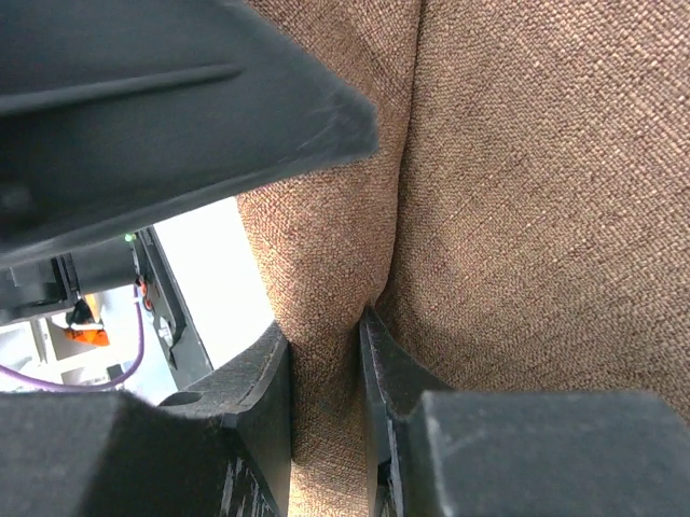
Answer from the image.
Question: How far does the camera sit from the napkin at x=518, y=162?
A) 14.1cm
B) 9.6cm
Answer: B)

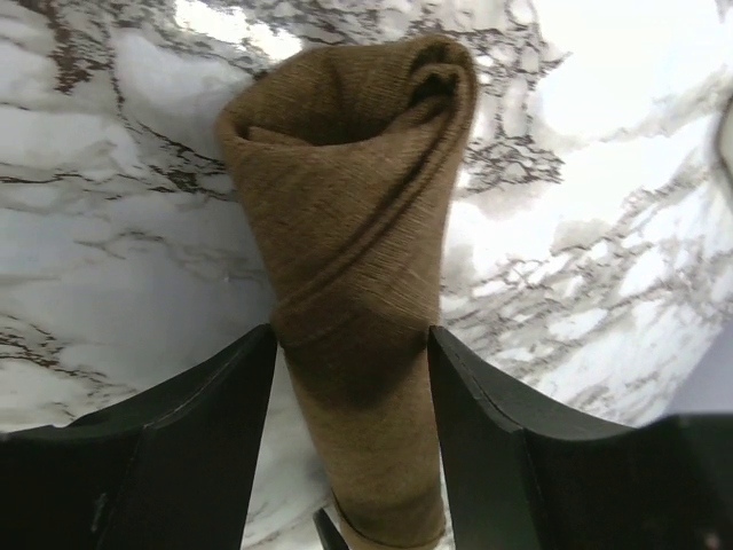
Question: How far does the camera sit from the point at x=406, y=311?
A) 13.4cm
B) 53.3cm
C) 33.7cm
D) 21.3cm
Answer: A)

